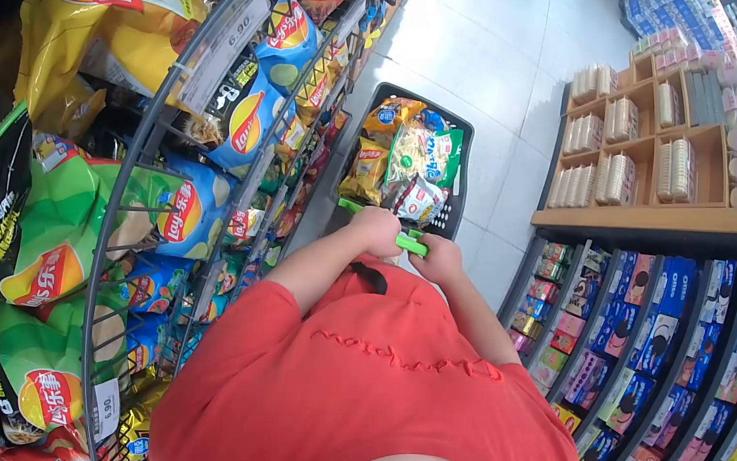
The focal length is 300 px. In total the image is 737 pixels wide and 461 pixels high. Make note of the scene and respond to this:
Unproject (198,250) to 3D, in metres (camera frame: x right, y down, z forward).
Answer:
(-0.247, 0.032, 0.383)

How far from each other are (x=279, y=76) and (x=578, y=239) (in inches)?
58.60

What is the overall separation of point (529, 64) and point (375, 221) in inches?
69.65

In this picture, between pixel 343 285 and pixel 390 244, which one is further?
pixel 390 244

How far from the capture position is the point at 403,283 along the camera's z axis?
1.540 ft

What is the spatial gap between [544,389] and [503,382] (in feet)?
3.723

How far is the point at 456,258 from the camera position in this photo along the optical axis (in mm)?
591

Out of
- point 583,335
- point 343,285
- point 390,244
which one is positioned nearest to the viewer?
point 343,285

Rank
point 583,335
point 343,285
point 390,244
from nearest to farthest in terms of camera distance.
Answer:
point 343,285
point 390,244
point 583,335

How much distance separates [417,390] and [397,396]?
0.023 meters

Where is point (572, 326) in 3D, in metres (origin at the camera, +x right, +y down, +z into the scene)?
(0.907, 0.438, 1.046)

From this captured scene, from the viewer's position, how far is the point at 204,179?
1.166 feet

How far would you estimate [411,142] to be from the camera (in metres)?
0.875

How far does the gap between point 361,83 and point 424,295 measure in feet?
4.008

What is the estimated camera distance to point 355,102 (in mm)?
1337

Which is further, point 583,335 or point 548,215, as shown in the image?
point 548,215

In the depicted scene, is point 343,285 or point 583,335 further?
point 583,335

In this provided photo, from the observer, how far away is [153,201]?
0.191 m

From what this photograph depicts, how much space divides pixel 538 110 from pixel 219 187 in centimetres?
185.9

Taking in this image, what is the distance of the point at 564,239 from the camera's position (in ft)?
4.286

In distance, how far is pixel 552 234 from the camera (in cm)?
140.1

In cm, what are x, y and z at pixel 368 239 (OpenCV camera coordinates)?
(-0.1, 1.7, 53.5)

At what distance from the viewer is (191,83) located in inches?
5.62
